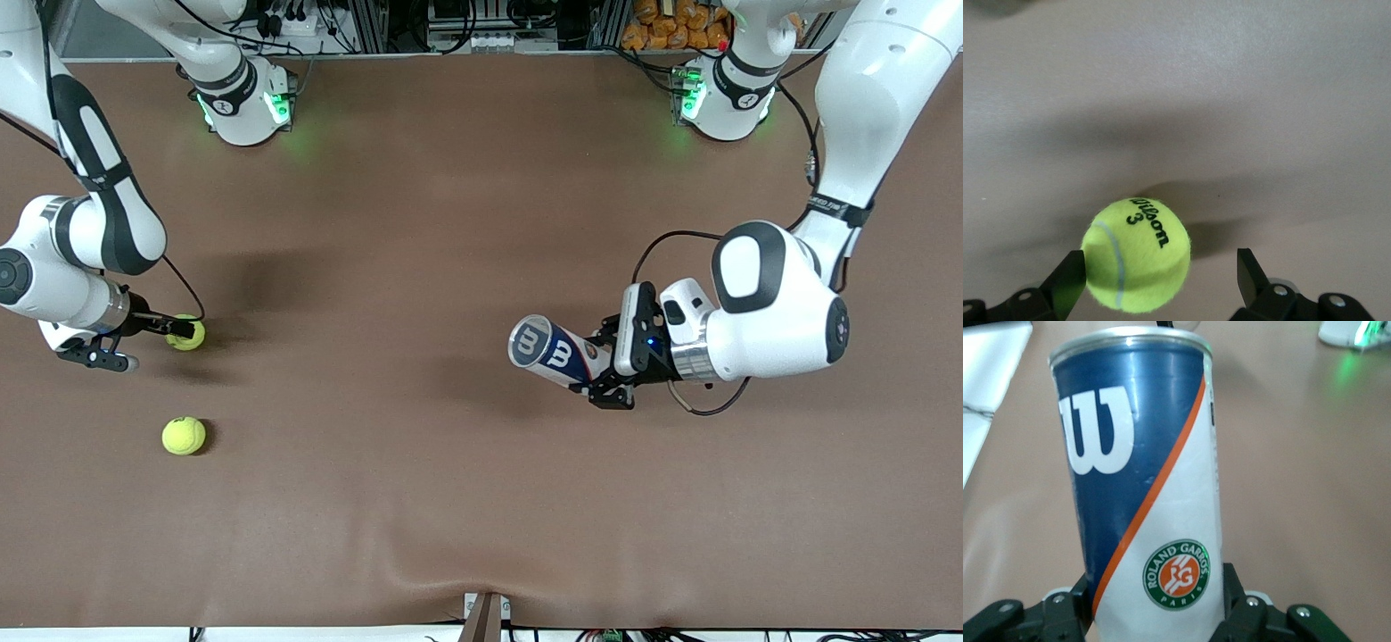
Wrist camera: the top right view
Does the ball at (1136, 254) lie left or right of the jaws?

left

